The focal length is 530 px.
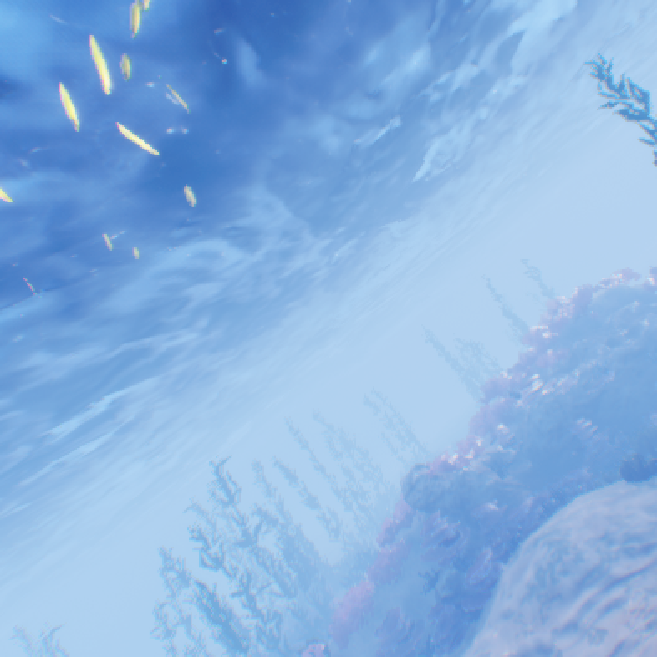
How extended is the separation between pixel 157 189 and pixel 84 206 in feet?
5.14

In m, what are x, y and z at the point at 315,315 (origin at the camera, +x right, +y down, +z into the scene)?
(-0.66, -1.09, 34.07)

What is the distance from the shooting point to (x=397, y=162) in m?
19.6

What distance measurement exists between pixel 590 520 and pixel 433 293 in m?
63.5

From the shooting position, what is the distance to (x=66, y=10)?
22.9 ft

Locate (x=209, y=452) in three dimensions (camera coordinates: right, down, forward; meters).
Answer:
(-11.64, 12.00, 58.68)

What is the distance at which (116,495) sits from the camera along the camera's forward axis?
43.4m

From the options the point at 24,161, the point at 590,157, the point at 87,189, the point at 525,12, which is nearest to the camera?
the point at 24,161

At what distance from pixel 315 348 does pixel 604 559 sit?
35617 millimetres

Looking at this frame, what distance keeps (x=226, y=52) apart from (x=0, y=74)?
3565mm

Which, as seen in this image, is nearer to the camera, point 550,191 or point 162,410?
point 162,410

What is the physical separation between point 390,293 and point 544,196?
96.6ft

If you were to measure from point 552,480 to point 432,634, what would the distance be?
18.2ft

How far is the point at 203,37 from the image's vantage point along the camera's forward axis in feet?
28.4

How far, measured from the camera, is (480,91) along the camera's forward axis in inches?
728

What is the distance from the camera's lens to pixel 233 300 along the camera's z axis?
2150 cm

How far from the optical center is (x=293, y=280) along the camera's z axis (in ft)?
79.9

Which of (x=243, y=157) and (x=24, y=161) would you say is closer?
(x=24, y=161)

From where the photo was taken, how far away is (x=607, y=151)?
220 ft

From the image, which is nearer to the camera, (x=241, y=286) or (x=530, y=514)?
(x=530, y=514)

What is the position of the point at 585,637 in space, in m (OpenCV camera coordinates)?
(4.50, 5.25, 9.60)

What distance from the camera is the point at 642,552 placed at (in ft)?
34.3

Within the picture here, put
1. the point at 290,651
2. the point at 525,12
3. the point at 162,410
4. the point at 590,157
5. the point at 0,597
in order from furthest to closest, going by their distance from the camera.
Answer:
the point at 590,157 → the point at 0,597 → the point at 162,410 → the point at 290,651 → the point at 525,12
